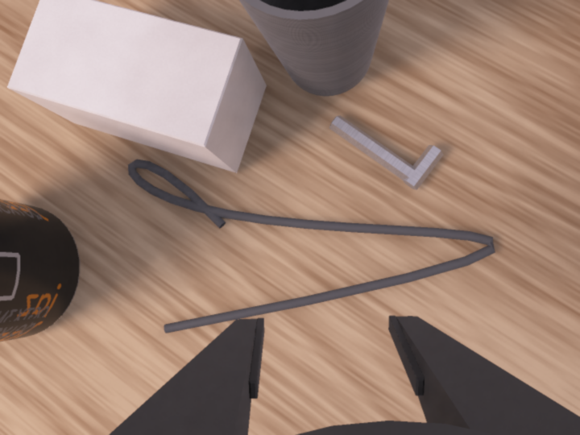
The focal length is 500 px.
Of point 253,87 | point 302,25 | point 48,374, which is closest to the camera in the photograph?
point 302,25

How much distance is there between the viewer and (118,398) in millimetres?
270

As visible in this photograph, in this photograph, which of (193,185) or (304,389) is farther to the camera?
(193,185)

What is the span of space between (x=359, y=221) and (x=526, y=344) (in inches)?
3.95

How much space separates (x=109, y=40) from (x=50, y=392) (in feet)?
0.622

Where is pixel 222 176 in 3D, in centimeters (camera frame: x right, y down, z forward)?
(-3.7, -2.3, 27.6)

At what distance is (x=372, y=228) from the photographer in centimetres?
25.7

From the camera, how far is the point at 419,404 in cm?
24.9

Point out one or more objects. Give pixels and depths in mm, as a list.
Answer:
- cup (321,39): 189 mm
- box (142,79): 226 mm
- hex key (387,155): 257 mm

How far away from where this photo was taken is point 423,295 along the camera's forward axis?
25.4 centimetres

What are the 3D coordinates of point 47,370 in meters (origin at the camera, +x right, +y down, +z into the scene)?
(-0.134, 0.085, 0.278)

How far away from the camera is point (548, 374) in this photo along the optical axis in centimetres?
24.2

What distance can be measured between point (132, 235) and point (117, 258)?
0.59 inches

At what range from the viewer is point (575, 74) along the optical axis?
0.840 feet

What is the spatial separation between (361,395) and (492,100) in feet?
0.544

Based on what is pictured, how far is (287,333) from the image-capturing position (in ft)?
0.859

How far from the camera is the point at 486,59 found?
263 millimetres
